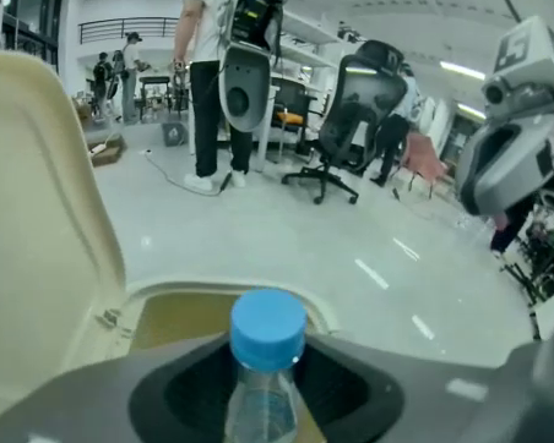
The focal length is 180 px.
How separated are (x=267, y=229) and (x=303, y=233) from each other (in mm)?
205

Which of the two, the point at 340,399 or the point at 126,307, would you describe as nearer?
the point at 340,399

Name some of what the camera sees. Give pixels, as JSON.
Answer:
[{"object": "bottle", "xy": [265, 393]}, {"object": "standing person", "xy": [216, 60]}]

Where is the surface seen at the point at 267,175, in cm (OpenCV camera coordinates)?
(-8.2, -43.0, 170.9)

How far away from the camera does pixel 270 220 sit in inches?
42.64

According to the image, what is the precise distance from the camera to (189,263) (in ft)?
2.29

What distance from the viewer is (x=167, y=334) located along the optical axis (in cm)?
18.1

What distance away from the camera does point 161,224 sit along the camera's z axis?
0.86 metres

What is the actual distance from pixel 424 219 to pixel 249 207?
1885mm

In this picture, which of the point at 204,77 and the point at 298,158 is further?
the point at 298,158

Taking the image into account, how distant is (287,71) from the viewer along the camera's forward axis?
231.3 cm

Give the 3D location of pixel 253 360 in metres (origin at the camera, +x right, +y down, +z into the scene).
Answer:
(-0.009, 0.055, 0.060)

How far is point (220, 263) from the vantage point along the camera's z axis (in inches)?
29.03

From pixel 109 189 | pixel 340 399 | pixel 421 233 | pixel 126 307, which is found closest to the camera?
pixel 340 399

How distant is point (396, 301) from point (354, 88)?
1186 millimetres

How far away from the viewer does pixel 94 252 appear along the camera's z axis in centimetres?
12.1

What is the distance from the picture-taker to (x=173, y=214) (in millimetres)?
948

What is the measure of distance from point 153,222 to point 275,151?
207.1 cm
